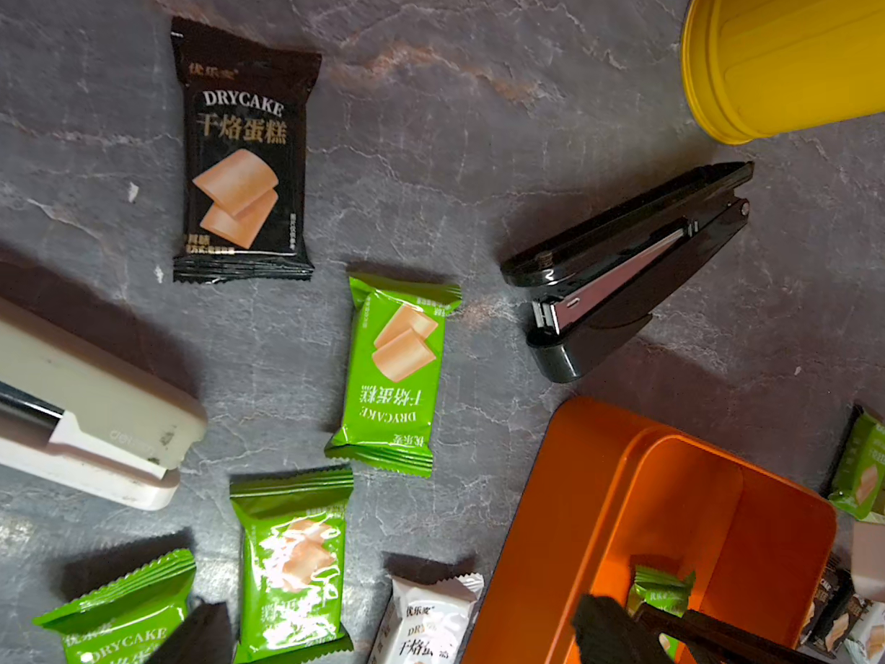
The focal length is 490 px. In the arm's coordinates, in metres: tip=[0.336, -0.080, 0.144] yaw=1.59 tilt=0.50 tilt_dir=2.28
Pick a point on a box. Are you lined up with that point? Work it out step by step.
Box: pixel (534, 555)
Where the gripper would land: (288, 423)
Error right in the image ≈ 0.118 m
Error up in the image ≈ -0.073 m
Image right, in the arm's axes = (cos(yaw), sin(yaw)) = (cos(1.59), sin(1.59)) = (-0.019, 1.000)
Image up, in the arm's axes = (-sin(yaw), cos(yaw)) = (-1.000, -0.019)
Move = error right * image right + error up * image up = 0.118 * (-0.019, 1.000) + (-0.073) * (-1.000, -0.019) = (0.071, 0.119) m
Goal = tip + move = (0.336, -0.080) + (0.071, 0.119) = (0.407, 0.039) m
Length of the move = sqrt(0.071^2 + 0.119^2) = 0.139 m
Lined up (within 0.02 m)? 0.139 >= 0.02, so no
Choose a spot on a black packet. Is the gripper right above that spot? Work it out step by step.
Black packet: pixel (242, 158)
Where the gripper would land: (288, 423)
Error right in the image ≈ -0.015 m
Error up in the image ≈ 0.102 m
Image right, in the arm's axes = (cos(yaw), sin(yaw)) = (cos(1.59), sin(1.59)) = (-0.019, 1.000)
Image up, in the arm's axes = (-sin(yaw), cos(yaw)) = (-1.000, -0.019)
Move = error right * image right + error up * image up = -0.015 * (-0.019, 1.000) + 0.102 * (-1.000, -0.019) = (-0.102, -0.017) m
Goal = tip + move = (0.336, -0.080) + (-0.102, -0.017) = (0.234, -0.097) m
Length of the move = sqrt((-0.102)^2 + (-0.017)^2) = 0.103 m
Lined up (within 0.02 m)? 0.103 >= 0.02, so no
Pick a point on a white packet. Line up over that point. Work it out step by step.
White packet: pixel (408, 660)
Where the gripper would land: (288, 423)
Error right in the image ≈ 0.052 m
Error up in the image ≈ -0.116 m
Image right, in the arm's axes = (cos(yaw), sin(yaw)) = (cos(1.59), sin(1.59)) = (-0.019, 1.000)
Image up, in the arm's axes = (-sin(yaw), cos(yaw)) = (-1.000, -0.019)
Move = error right * image right + error up * image up = 0.052 * (-0.019, 1.000) + (-0.116) * (-1.000, -0.019) = (0.115, 0.054) m
Goal = tip + move = (0.336, -0.080) + (0.115, 0.054) = (0.451, -0.026) m
Length of the move = sqrt(0.115^2 + 0.054^2) = 0.127 m
Lined up before moving (within 0.02 m)? 0.127 >= 0.02, so no
